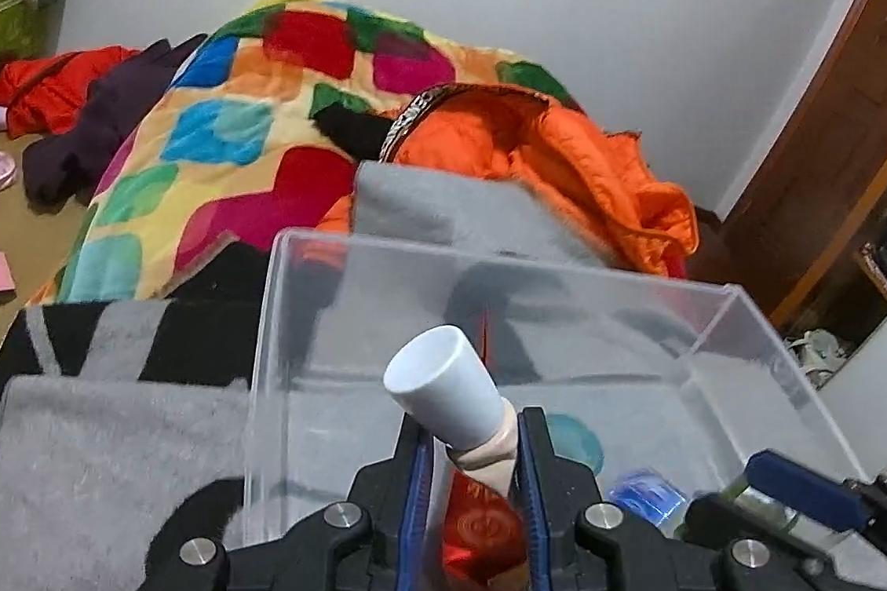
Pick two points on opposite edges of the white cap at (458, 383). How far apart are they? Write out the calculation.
True span ≈ 1.9 cm
Opposite edges: (415, 418), (482, 364)
Span in pixels = √((482 - 415)² + (418 - 364)²) = 86 px
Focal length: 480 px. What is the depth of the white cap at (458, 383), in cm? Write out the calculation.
Depth = focal length × true span / span in pixels = 480 × 1.9 / 86 = 10.6 cm
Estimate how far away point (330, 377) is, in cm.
21.9
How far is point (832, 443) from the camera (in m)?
0.188
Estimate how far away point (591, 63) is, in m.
1.671
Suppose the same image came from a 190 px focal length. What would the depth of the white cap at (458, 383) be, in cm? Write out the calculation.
Depth = focal length × true span / span in pixels = 190 × 1.9 / 86 = 4.2 cm
